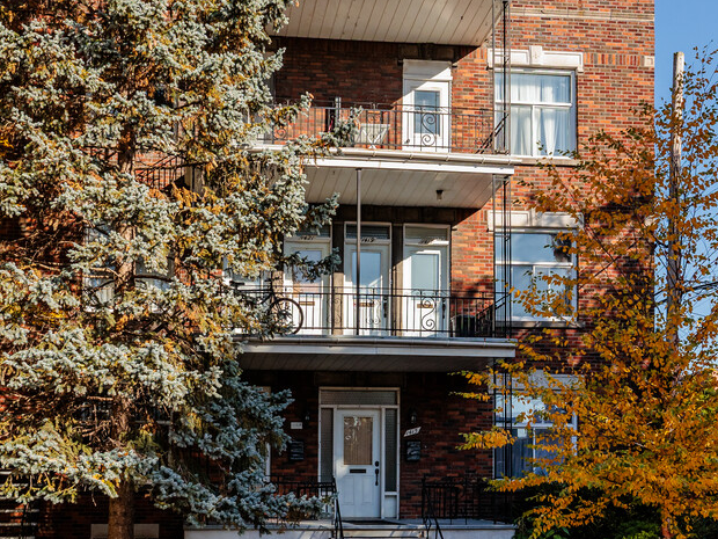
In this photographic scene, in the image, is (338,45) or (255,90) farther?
(338,45)

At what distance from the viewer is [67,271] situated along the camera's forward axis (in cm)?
1390

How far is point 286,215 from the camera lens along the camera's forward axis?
14627mm

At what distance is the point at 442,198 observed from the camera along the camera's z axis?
783 inches

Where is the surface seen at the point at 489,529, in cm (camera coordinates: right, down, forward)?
(222, 442, 1703)

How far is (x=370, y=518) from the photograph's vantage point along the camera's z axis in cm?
1913

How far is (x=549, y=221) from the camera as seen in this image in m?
21.0

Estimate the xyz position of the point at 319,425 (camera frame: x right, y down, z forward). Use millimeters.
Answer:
(-779, 3045, 19438)

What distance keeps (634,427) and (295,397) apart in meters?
9.59

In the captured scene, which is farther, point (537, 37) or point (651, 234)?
point (537, 37)

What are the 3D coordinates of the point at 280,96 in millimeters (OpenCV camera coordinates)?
(-1572, -3467, 20142)

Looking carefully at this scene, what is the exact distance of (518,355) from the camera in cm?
1892

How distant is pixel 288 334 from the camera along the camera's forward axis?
17.4 meters

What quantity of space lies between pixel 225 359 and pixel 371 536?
444 cm

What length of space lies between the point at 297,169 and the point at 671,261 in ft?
18.4

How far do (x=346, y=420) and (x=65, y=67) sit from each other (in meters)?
9.11

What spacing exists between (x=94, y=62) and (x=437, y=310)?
847cm

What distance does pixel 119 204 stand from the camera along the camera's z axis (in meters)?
13.6

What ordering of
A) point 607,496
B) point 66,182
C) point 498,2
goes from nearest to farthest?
point 607,496, point 66,182, point 498,2

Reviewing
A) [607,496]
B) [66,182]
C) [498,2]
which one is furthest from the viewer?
[498,2]

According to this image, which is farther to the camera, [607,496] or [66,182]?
[66,182]

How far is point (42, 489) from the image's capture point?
13.3 meters

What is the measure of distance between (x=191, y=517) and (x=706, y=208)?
26.2 feet
